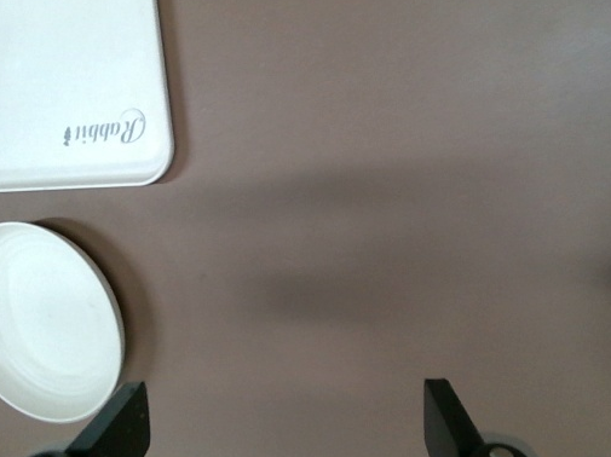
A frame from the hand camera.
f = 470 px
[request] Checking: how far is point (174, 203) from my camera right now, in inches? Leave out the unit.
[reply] 15.4
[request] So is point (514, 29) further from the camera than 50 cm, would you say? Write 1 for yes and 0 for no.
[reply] 0
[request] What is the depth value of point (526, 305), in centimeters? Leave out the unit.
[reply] 32.2
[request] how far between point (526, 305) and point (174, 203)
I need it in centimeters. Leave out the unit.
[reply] 28.2
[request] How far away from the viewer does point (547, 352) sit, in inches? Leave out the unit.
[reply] 12.8
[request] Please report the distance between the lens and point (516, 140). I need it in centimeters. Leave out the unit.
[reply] 30.0
